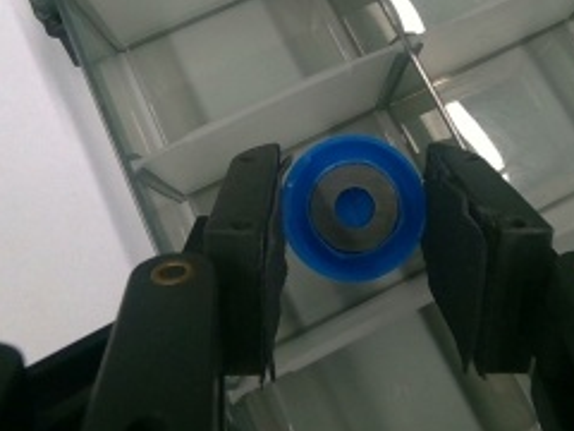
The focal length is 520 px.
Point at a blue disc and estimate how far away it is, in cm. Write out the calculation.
Pixel: (347, 149)
Edge pixels: (353, 135), (353, 281)
Apparent span = 281 - 135 = 146 px
Real span ≈ 2.5 cm
Distance from the camera = focal length × real span / apparent span = 520 × 2.5 / 146 = 8.9 cm
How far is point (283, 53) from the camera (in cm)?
15.4
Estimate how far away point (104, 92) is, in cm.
11.1
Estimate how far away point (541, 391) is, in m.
0.069
